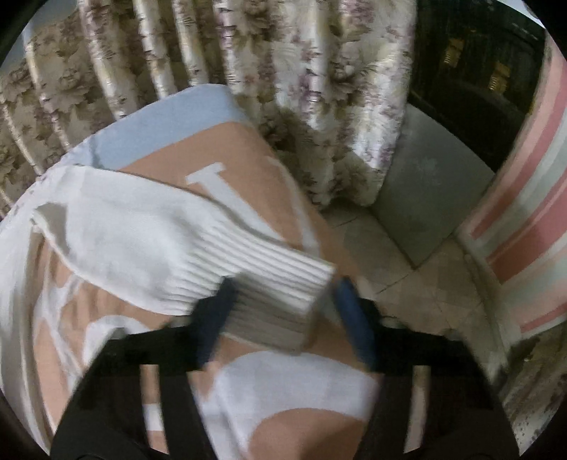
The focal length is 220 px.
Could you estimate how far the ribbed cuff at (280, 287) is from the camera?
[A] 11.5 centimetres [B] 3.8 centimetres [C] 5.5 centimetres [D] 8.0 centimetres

[A] 11.5 centimetres

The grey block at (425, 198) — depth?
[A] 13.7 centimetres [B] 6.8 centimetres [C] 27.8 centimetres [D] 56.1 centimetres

[D] 56.1 centimetres

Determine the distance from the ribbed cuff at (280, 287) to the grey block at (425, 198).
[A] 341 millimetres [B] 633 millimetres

[B] 633 millimetres

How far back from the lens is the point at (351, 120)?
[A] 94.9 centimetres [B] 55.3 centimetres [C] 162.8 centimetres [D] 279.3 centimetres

[B] 55.3 centimetres

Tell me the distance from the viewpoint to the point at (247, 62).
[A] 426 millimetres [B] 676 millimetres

[A] 426 millimetres

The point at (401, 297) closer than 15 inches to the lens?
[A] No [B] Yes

[A] No

